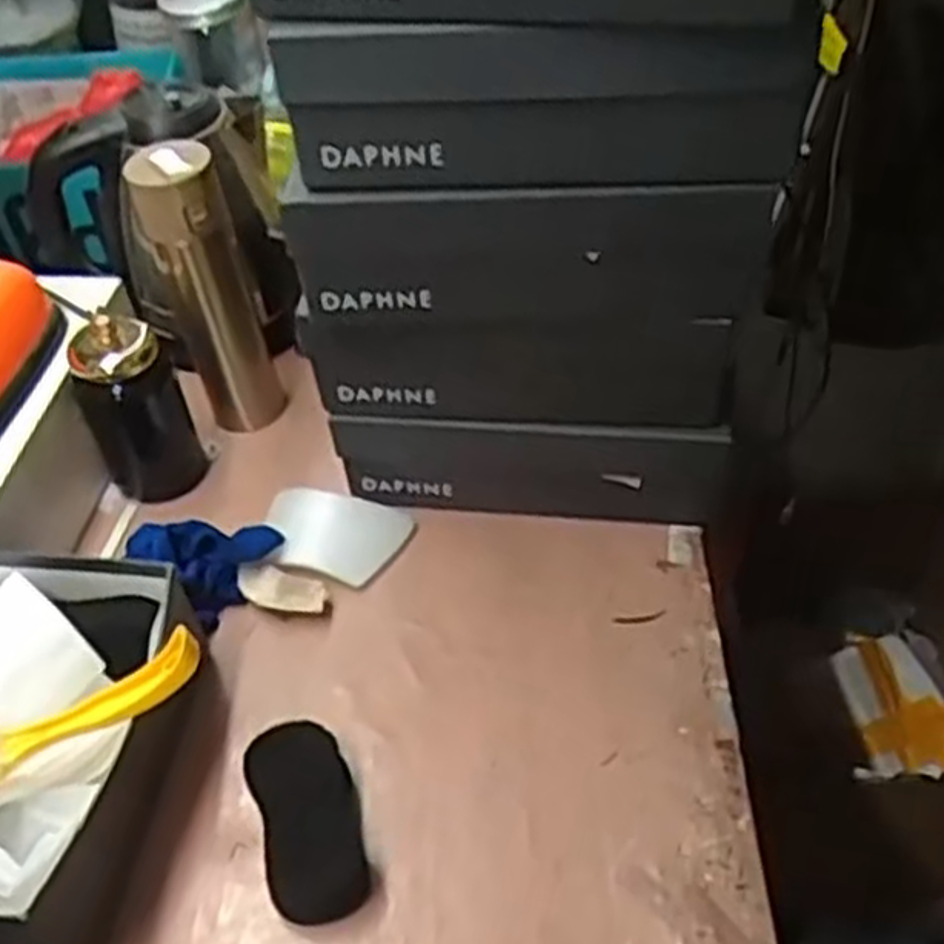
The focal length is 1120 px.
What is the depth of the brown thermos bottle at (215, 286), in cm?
90.4
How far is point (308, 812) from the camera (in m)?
0.707
